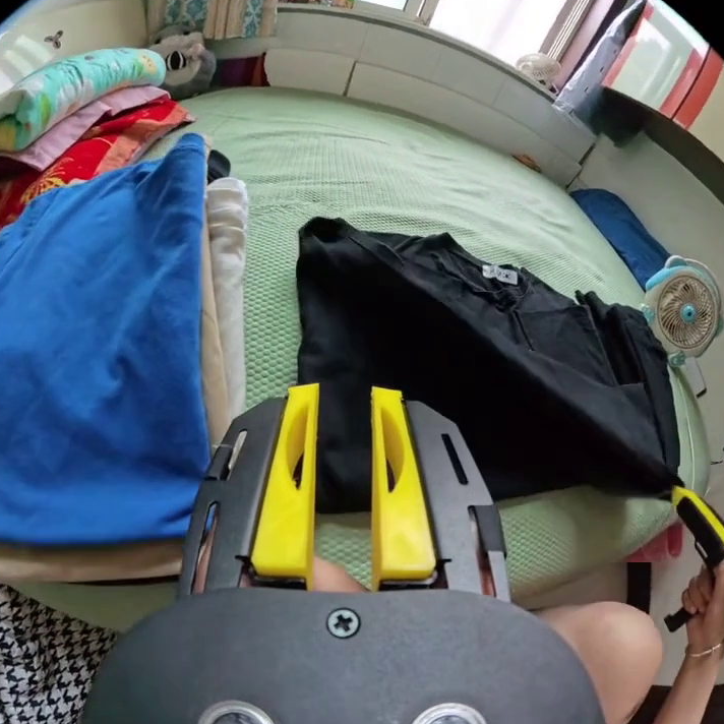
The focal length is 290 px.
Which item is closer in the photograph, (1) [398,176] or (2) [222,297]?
(2) [222,297]

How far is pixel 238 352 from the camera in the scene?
17.9 centimetres

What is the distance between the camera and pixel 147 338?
0.134 meters

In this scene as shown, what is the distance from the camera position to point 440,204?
455mm

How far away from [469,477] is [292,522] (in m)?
0.054

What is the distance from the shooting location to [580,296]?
431mm

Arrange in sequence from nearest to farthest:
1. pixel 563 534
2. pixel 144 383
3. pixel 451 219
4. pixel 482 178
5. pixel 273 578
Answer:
pixel 273 578 → pixel 144 383 → pixel 563 534 → pixel 451 219 → pixel 482 178

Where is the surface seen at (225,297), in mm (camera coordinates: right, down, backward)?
(-90, -45, -176)

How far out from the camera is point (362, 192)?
15.90 inches

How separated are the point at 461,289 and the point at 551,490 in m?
0.254

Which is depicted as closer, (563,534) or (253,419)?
(253,419)

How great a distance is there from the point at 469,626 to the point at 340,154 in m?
0.650

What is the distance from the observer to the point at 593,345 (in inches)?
14.47

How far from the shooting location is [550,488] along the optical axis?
23.5cm

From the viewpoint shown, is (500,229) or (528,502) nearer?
(528,502)

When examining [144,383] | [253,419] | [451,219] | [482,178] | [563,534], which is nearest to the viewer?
[253,419]

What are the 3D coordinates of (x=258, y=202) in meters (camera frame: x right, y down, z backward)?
(-0.132, -0.214, -0.336)

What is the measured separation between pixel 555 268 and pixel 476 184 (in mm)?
309

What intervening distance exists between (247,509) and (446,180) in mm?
707

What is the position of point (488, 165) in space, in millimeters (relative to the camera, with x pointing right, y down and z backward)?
(418, -667, -788)

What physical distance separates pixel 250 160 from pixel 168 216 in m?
0.379

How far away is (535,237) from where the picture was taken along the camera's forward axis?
521 millimetres

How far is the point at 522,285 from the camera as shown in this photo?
0.390 metres
